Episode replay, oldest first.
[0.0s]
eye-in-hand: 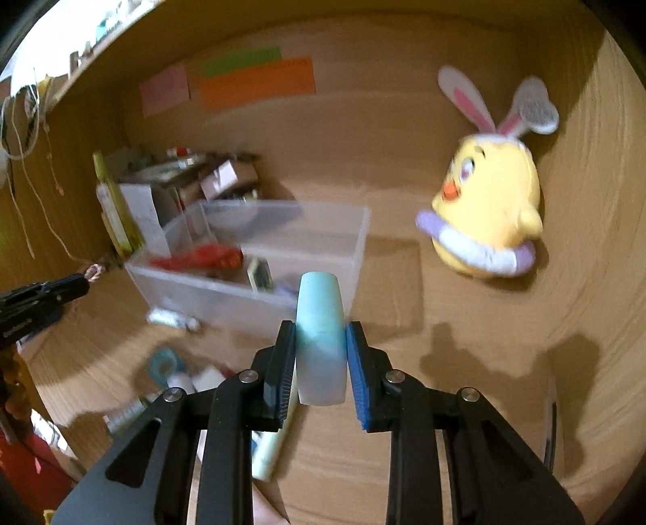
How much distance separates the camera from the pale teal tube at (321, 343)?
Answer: 11.2 cm
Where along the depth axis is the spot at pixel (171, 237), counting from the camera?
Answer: 29.5 cm
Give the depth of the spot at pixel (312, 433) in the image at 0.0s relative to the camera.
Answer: 16.3 cm
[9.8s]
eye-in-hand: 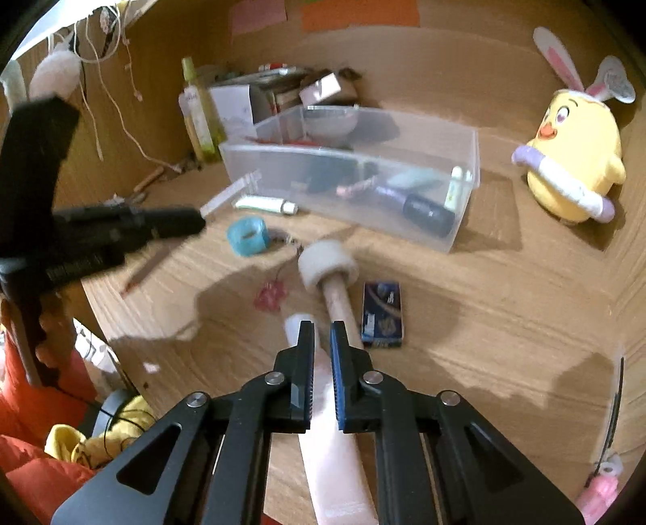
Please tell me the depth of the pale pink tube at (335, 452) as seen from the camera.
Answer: 9.4 cm
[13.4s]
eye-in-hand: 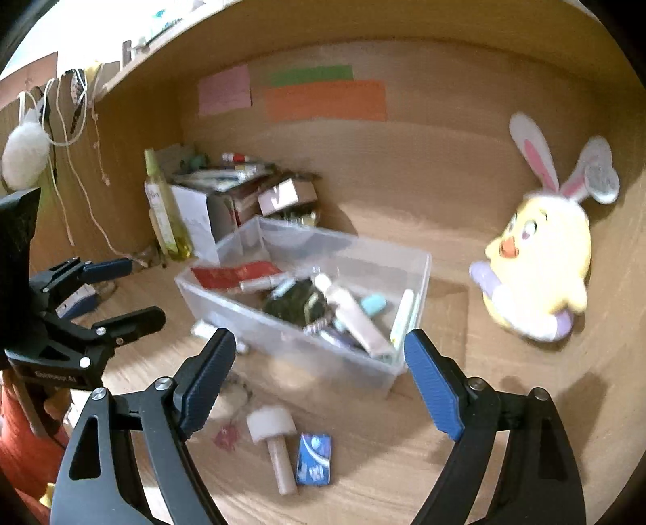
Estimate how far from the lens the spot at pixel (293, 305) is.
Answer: 26.2 cm
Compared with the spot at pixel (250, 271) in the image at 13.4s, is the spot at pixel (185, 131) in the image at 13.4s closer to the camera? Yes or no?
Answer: No
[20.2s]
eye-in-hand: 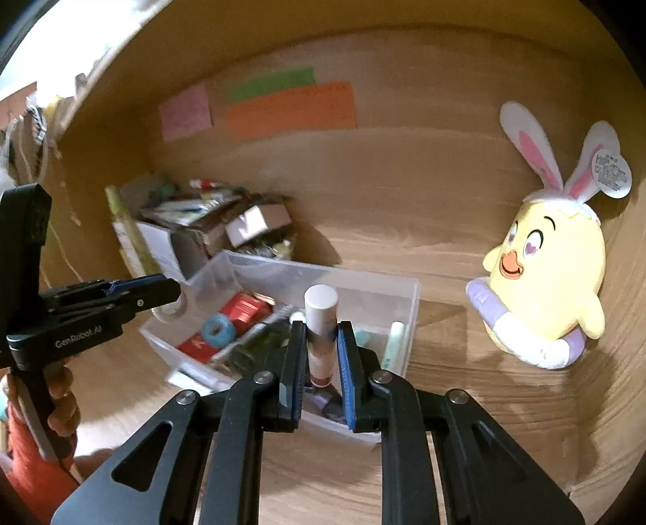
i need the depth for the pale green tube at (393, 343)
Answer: 25.0 cm
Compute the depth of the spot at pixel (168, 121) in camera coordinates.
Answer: 36.1 cm
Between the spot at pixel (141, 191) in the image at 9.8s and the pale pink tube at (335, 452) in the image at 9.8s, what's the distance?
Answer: 54.4 cm
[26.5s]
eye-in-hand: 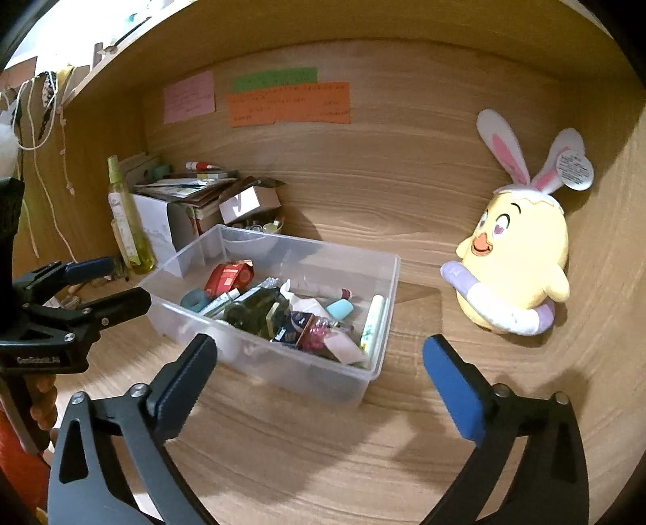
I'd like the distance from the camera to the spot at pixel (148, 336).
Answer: 26.0 cm
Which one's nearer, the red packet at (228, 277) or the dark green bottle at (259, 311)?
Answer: The dark green bottle
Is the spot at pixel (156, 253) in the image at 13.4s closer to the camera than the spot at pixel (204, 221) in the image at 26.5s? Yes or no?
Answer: No
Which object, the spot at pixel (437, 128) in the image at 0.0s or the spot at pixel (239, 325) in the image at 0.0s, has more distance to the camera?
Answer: The spot at pixel (437, 128) in the image at 0.0s
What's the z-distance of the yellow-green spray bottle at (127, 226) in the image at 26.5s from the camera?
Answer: 32.4 cm
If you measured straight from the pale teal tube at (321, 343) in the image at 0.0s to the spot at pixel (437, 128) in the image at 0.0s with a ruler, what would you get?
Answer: 34.4 cm
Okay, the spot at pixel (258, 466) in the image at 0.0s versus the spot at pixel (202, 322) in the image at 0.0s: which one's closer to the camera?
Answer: The spot at pixel (258, 466) in the image at 0.0s
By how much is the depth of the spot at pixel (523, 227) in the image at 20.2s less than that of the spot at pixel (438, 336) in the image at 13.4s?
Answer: 8.6 cm
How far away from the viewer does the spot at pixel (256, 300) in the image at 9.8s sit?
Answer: 19.1 cm
